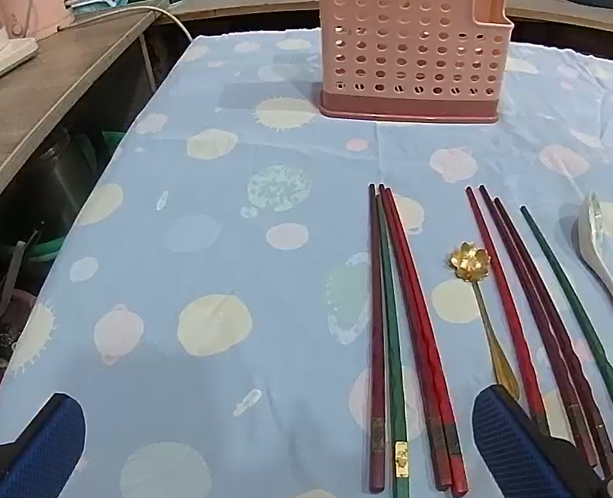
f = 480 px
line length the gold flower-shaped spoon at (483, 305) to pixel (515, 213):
10.0 centimetres
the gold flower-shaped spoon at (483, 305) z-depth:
29.2 centimetres
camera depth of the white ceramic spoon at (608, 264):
30.8 centimetres
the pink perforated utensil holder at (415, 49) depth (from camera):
40.1 centimetres
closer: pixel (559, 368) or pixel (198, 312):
pixel (559, 368)
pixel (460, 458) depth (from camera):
21.8 centimetres
